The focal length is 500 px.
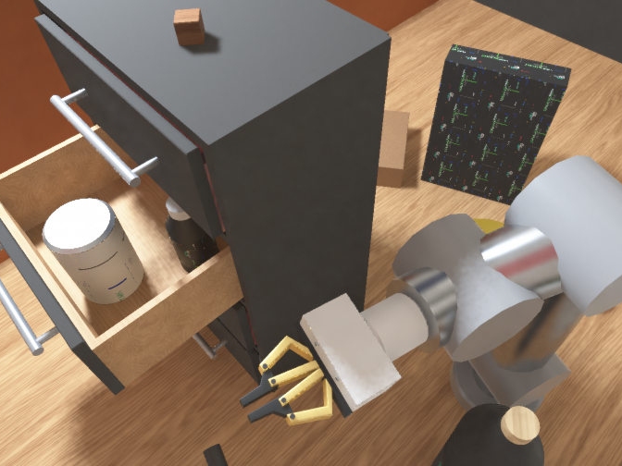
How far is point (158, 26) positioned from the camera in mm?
481

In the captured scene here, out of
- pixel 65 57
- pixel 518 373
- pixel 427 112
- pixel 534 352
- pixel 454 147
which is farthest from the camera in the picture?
pixel 427 112

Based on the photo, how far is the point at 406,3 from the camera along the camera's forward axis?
1.391m

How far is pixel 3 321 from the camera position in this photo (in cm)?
88.9

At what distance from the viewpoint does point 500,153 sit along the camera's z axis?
924 millimetres

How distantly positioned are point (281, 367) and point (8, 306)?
377 millimetres

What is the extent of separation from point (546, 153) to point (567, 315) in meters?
0.672

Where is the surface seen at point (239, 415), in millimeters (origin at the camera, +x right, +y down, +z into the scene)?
(-110, 281, 775)

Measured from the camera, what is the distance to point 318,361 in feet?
1.476

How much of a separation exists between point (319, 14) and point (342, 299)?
0.273 meters

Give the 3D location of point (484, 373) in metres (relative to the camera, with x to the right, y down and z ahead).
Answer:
(0.239, 0.193, 0.694)

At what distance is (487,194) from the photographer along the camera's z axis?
101.2 cm

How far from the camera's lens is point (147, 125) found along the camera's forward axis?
43.0 cm

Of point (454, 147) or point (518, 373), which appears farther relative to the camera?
point (454, 147)

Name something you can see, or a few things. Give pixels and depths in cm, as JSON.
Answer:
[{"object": "box", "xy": [491, 121], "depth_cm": 88.1}, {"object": "bottle", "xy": [494, 438], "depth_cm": 47.6}, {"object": "cube", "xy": [189, 27], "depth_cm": 44.6}]

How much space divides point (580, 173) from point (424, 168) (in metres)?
0.579

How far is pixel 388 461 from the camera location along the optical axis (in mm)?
727
